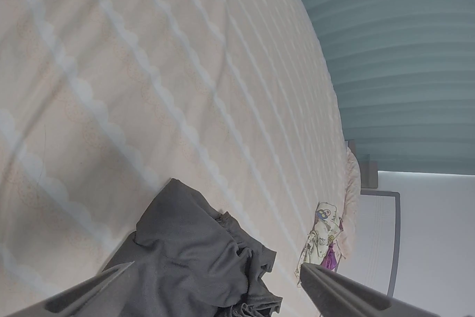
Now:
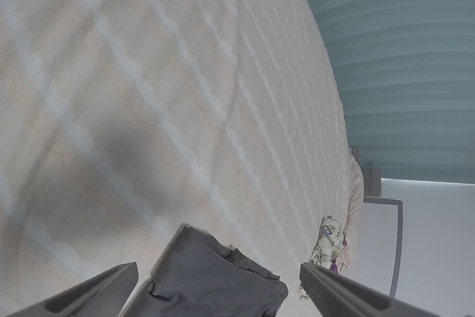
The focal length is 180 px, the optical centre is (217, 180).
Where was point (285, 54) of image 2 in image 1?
[274, 40]
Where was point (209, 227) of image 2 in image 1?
[199, 187]
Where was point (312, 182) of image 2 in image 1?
[305, 164]
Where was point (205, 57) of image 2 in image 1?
[194, 34]
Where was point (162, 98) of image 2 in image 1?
[155, 64]
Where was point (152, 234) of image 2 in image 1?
[142, 184]
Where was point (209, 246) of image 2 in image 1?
[198, 204]
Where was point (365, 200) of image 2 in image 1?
[362, 192]
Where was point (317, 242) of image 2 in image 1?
[313, 227]
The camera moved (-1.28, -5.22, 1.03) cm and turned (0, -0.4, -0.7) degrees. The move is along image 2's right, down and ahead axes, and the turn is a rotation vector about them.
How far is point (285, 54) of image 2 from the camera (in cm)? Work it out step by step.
In image 1: (274, 40)
Lens distortion: too large to triangulate
Depth ≈ 37.8 cm
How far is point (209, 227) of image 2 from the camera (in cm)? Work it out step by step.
In image 1: (199, 187)
Lens distortion: small
With the camera's turn undone = (199, 187) rotated by (0, 0.4, 0.7) degrees = (200, 187)
Disparity in y = 187 - 227 = -40 px
Pixels from centre = 187 - 180 = 7 px
Depth = (focal length * move down - pixels from centre * move ahead) / disparity = (180 * (-5.22) - 7 * 1.03) / (-40) = (-939.6 - 7.21) / (-40) = -946.81 / (-40) = 23.7 cm
